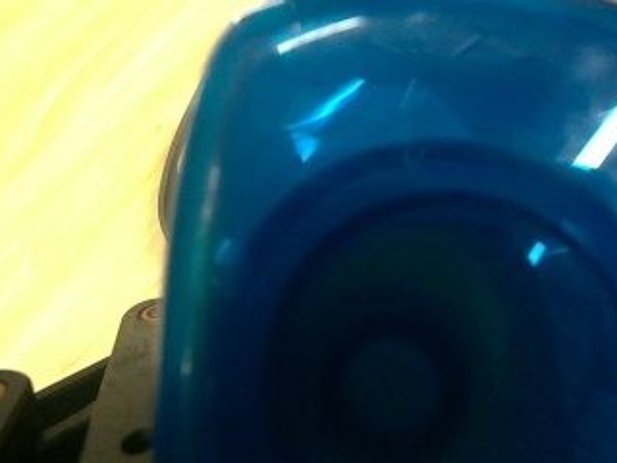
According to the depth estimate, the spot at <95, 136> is 10 in from the camera.
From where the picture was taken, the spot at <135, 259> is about 9 in away.
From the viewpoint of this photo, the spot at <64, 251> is 9 in away.
